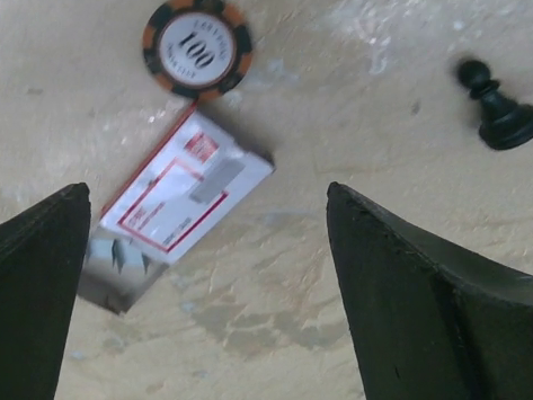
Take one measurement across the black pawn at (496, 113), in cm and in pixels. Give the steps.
Actual size ≈ 3.1 cm
Endpoints: (457, 80), (527, 140)
Apparent size = √((527 - 457)² + (140 - 80)²) = 92 px
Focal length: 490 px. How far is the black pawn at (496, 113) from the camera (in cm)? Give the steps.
Distance from the camera = focal length · actual size / apparent size = 490 · 3.1 / 92 = 16.5 cm
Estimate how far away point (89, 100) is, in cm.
19.2
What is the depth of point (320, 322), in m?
0.247
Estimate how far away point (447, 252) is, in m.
0.091
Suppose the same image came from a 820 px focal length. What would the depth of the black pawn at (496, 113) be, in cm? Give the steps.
Distance from the camera = focal length · actual size / apparent size = 820 · 3.1 / 92 = 27.6 cm
